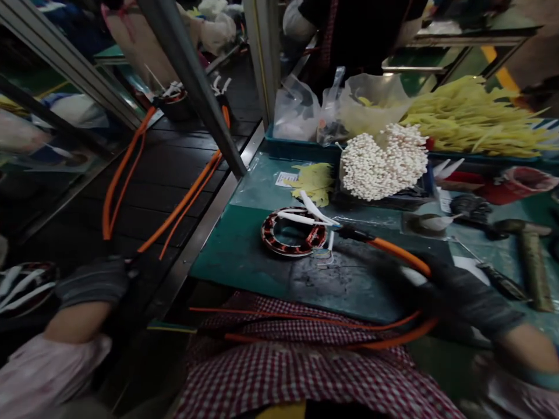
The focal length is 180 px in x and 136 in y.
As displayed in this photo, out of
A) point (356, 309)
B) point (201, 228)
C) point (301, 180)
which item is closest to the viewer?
point (356, 309)

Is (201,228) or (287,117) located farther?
(287,117)

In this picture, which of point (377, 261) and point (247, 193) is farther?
point (247, 193)

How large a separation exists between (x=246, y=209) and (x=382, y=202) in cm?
31.7

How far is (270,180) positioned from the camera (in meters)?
0.50

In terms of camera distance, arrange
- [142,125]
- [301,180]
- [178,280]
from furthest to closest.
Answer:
[142,125], [301,180], [178,280]

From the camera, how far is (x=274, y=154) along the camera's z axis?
1.703 feet

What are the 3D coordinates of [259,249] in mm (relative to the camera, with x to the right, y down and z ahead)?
(-45, 116, 400)

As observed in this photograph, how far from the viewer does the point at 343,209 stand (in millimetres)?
441

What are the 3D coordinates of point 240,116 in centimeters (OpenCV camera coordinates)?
(-14.9, -45.9, 67.5)

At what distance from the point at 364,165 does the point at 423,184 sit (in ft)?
0.64

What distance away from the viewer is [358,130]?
16.10 inches

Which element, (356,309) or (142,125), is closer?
(356,309)

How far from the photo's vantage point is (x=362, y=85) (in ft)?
1.42

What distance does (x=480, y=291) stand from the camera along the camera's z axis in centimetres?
24.0

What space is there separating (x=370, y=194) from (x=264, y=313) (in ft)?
1.25

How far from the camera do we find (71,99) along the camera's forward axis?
0.55 meters

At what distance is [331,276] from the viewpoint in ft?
1.19

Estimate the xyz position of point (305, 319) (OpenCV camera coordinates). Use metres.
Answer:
(0.055, 0.312, 0.393)

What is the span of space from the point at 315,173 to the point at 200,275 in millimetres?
425

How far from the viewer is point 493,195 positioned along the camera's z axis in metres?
0.43

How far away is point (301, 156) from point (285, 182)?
0.376 feet

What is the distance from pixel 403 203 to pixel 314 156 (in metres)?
0.27
